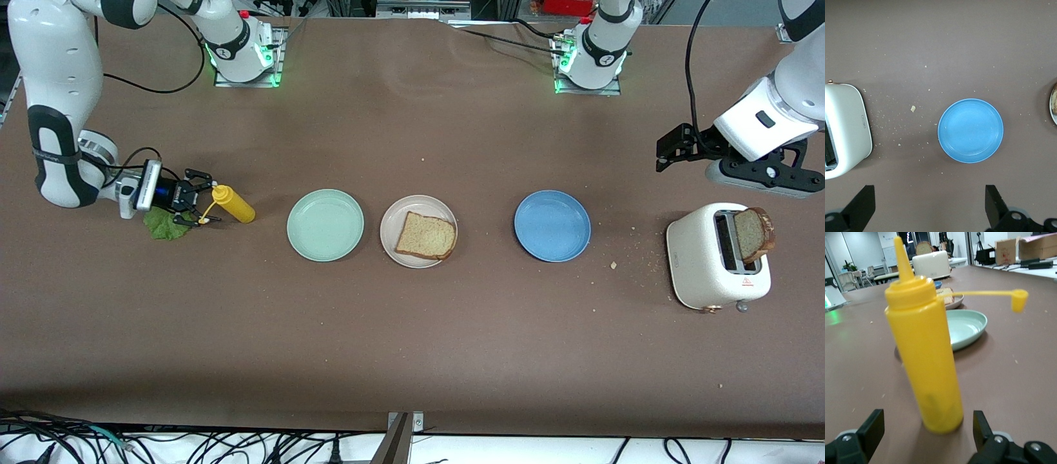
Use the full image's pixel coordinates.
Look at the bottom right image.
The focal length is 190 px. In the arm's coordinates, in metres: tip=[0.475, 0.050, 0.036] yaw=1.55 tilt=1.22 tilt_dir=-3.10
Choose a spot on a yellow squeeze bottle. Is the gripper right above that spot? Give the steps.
Yellow squeeze bottle: at (923, 357)
Spot straight below the gripper: (939, 445)
Error right in the picture ≈ 0.008 m (measured parallel to the ground, though from here the point appears left of the landing spot)
Error up in the picture ≈ 0.007 m
Picture right, in the arm's axes = (cos(yaw), sin(yaw)) = (cos(1.55), sin(1.55)) = (0.021, 1.000)
Picture up, in the arm's axes = (-sin(yaw), cos(yaw)) = (-1.000, 0.021)
Move = error right × picture right + error up × picture up = 0.008 × (0.021, 1.000) + 0.007 × (-1.000, 0.021) = (-0.007, 0.008) m
Goal = tip + move = (0.475, 0.050) + (-0.007, 0.008) = (0.468, 0.058) m
Distance to move = √((-0.007)² + 0.008²) = 0.011 m
Lined up (within 0.02 m)? 0.011 < 0.02, so yes
